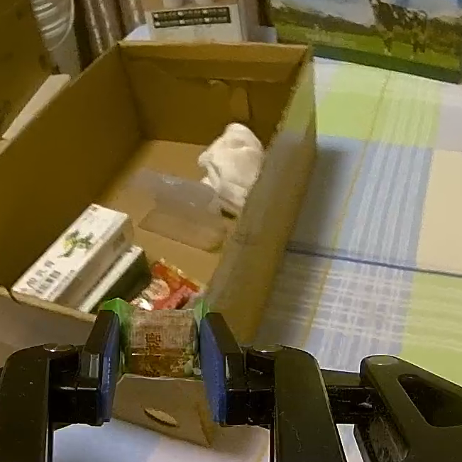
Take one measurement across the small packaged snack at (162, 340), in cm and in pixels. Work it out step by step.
Real size ≈ 1.7 cm
Opposite edges: (161, 378), (163, 311)
Size in the image = √((163 - 161)² + (378 - 311)²) = 67 px
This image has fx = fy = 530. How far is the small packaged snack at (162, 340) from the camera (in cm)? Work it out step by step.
Depth = focal length · real size / size in the image = 530 · 1.7 / 67 = 13.4 cm
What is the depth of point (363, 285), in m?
0.411
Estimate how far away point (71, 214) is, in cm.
52.0
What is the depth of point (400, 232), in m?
0.444
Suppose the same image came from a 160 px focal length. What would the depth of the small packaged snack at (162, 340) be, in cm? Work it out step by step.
Depth = focal length · real size / size in the image = 160 · 1.7 / 67 = 4.1 cm
